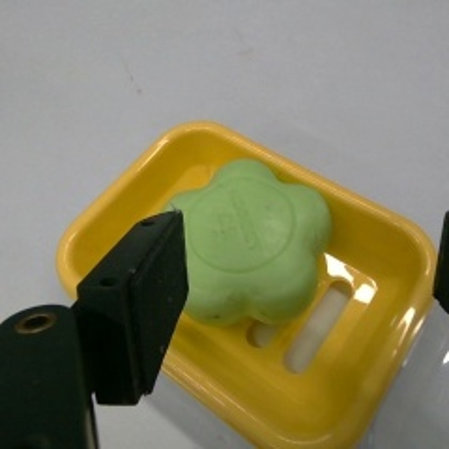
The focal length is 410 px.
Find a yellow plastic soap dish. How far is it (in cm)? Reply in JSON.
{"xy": [292, 378], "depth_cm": 15.4}
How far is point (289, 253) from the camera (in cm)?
13.8
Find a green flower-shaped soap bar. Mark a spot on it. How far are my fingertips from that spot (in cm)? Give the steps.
Where the fingertips would meet: at (308, 248), depth ~ 11.2 cm
Green flower-shaped soap bar: at (259, 225), depth ~ 14.2 cm
Ahead = object depth - fingertip depth = 14.2 - 11.2 = 3.0 cm
Right of the fingertips ~ -1.5 cm
Down from the fingertips ~ -0.6 cm
Total distance = sqrt(ahead**2 + right**2 + down**2) = sqrt(3.0**2 + (-1.5)**2 + (-0.6)**2) = 3.4 cm
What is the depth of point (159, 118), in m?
0.235
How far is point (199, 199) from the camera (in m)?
0.149
